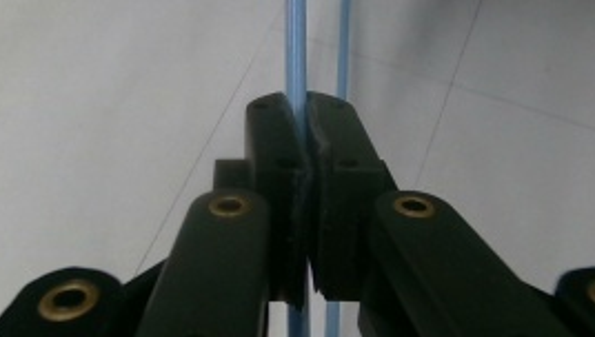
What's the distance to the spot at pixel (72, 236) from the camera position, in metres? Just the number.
0.199
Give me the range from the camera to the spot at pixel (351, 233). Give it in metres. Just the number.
0.089
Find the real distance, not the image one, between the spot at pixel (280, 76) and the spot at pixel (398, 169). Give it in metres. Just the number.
0.072
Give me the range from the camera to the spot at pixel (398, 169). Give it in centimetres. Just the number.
21.1
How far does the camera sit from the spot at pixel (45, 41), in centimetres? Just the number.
24.5
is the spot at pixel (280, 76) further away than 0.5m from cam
no
